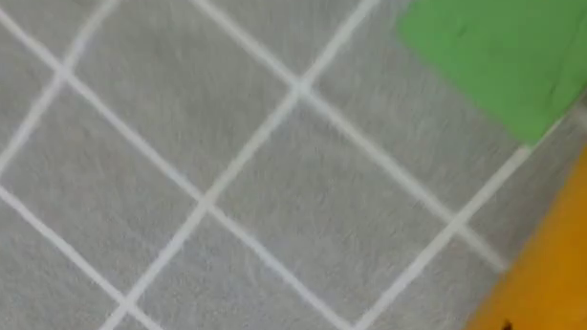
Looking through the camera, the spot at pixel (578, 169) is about 15.1 cm away.
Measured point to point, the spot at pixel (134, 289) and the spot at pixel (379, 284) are 6.8 cm apart.
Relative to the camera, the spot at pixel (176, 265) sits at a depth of 23.3 cm.
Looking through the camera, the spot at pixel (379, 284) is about 21.3 cm away.
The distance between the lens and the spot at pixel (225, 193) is 22.5 cm.
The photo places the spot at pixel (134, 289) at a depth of 23.9 cm.
